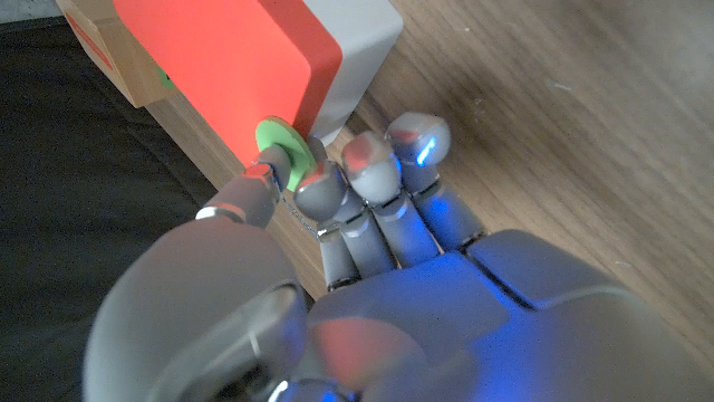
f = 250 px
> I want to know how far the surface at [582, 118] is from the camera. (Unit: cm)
Roughly 10.9 cm.
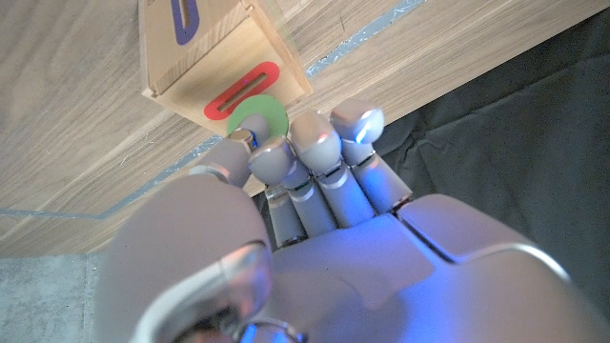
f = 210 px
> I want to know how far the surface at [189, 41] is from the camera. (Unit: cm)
Roughly 12.1 cm.
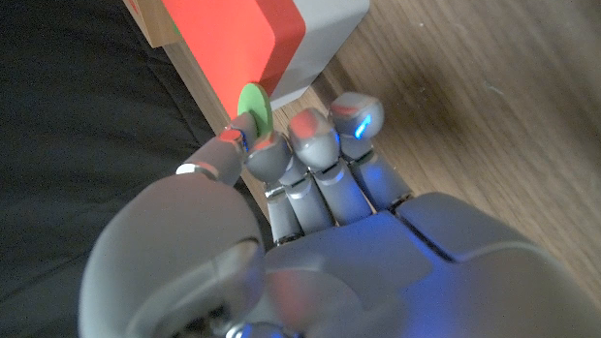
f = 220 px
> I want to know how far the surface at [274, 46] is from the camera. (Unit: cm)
Roughly 11.0 cm.
